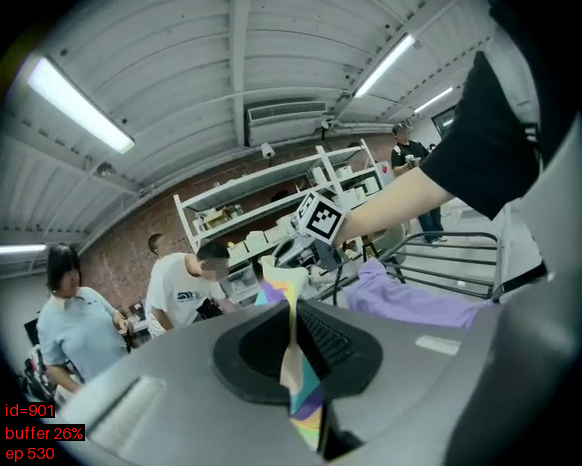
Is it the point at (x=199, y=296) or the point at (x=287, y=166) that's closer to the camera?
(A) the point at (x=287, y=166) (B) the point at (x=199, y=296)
B

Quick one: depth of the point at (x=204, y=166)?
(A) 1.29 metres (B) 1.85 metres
B

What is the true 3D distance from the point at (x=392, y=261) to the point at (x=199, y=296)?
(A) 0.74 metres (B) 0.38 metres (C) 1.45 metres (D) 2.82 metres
C

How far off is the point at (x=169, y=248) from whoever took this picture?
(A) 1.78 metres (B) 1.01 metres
A

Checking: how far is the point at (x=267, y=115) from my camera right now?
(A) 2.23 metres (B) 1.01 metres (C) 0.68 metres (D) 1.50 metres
D

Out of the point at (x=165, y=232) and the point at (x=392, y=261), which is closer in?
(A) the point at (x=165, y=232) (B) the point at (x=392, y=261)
B

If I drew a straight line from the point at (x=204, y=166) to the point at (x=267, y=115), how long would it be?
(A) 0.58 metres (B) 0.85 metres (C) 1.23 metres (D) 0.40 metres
C

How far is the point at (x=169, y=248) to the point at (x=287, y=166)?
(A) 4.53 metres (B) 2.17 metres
B

